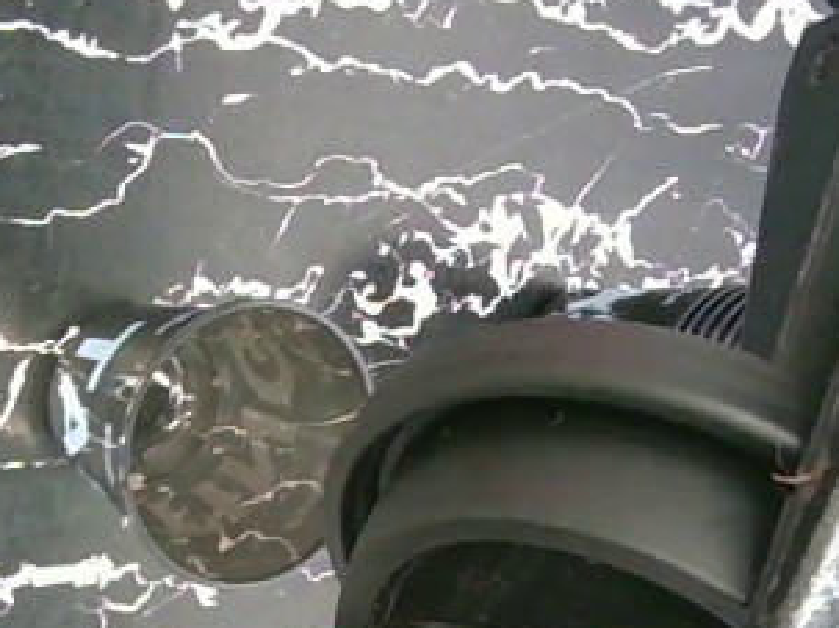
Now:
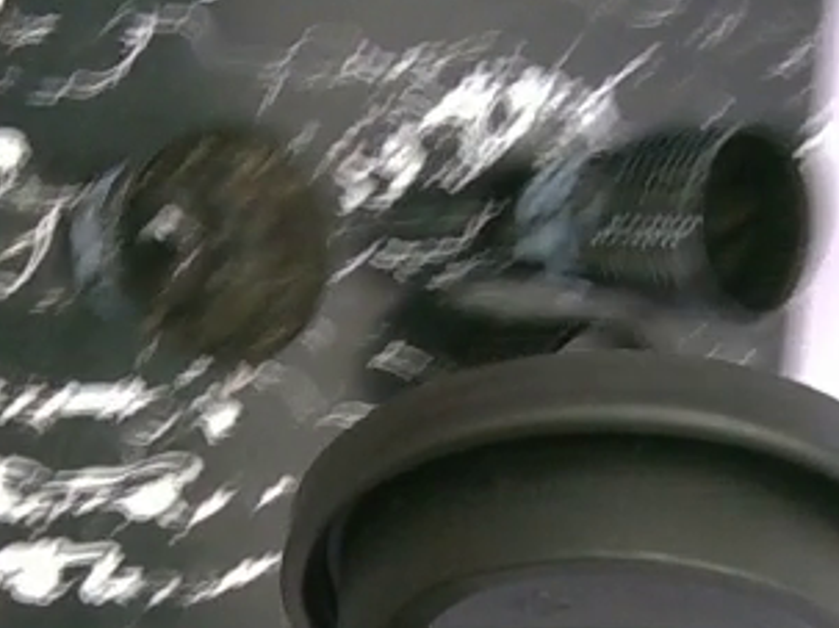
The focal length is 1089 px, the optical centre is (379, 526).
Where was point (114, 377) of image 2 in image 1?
[84, 554]
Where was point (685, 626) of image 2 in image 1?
moved
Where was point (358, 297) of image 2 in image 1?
hidden
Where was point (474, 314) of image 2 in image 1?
hidden
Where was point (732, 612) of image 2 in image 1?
moved
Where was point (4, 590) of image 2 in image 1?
out of view
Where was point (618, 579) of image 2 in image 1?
moved
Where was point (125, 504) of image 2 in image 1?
out of view
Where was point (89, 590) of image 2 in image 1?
out of view
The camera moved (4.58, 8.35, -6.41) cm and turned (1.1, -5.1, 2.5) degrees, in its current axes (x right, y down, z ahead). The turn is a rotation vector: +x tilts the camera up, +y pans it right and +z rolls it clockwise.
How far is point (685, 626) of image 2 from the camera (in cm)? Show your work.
In image 1: it moved, so can't triangulate
Depth by eye ≈ 12.7 cm
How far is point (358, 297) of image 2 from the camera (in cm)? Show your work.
In image 1: hidden, so can't triangulate
Depth by eye ≈ 53.3 cm
